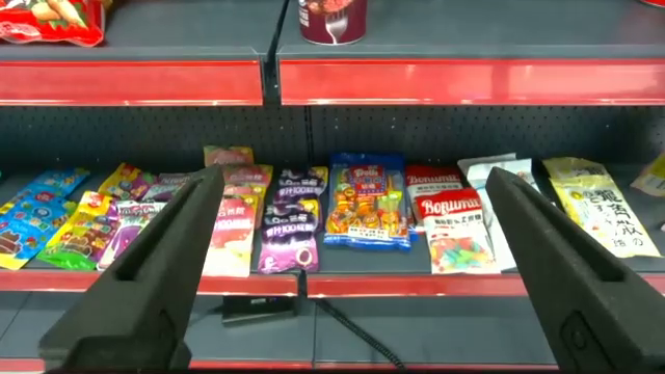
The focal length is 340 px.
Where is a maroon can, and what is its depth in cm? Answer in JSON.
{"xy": [334, 19], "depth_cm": 30.1}
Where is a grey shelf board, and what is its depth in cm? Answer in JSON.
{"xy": [490, 29], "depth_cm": 33.7}
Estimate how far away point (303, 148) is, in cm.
76.1
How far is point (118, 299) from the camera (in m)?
0.071
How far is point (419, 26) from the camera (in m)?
0.345
